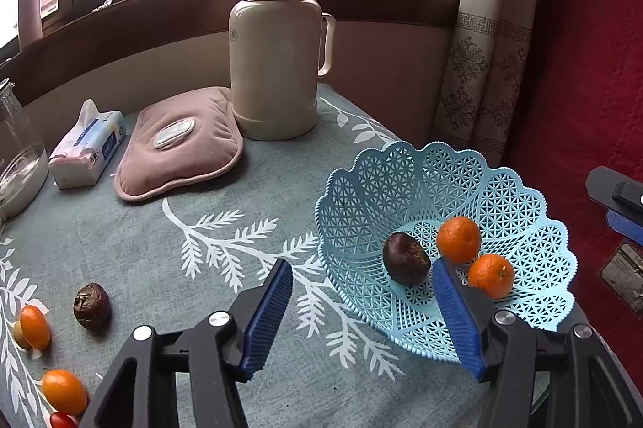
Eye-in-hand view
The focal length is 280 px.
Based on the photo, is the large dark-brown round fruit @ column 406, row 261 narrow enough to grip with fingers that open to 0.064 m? Yes
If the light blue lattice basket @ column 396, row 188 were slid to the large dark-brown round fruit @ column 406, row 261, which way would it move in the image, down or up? Down
